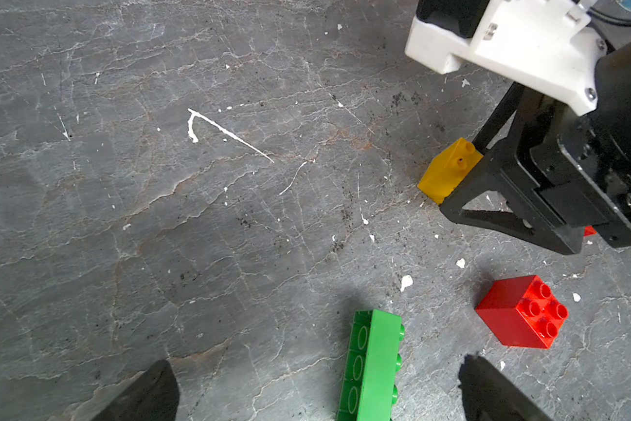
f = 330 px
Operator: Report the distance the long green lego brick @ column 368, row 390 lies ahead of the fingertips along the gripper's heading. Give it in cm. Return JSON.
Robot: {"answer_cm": 5.2}
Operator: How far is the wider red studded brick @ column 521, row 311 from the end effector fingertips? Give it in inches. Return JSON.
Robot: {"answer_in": 6.9}
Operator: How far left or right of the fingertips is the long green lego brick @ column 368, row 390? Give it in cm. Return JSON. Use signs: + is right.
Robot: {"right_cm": 2.6}
